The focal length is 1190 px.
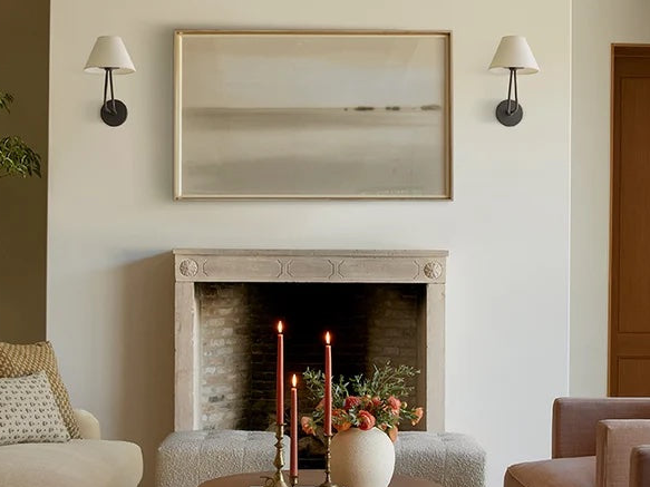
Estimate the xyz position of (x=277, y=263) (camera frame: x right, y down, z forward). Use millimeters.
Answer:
(-230, 99, 5679)

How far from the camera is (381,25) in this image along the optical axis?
19.5 feet

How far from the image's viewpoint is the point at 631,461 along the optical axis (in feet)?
10.4

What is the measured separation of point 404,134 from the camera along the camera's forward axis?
5906mm

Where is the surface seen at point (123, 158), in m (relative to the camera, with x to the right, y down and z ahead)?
(-0.99, -0.41, 5.87)

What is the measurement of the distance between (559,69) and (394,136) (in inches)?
34.4

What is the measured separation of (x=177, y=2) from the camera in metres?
5.92

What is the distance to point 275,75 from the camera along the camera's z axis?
19.4ft

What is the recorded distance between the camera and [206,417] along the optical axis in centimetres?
585

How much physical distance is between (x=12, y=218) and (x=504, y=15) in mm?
2799

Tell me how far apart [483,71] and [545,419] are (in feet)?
5.73

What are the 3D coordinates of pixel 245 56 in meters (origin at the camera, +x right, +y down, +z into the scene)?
(-0.39, -0.91, 5.90)

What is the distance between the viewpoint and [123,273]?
5836 millimetres

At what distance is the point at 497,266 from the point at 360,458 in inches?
99.3

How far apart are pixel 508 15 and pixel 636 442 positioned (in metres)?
2.94

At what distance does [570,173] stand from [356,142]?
1166mm

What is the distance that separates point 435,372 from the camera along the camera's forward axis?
570 cm

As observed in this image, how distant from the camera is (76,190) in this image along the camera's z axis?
19.2 ft
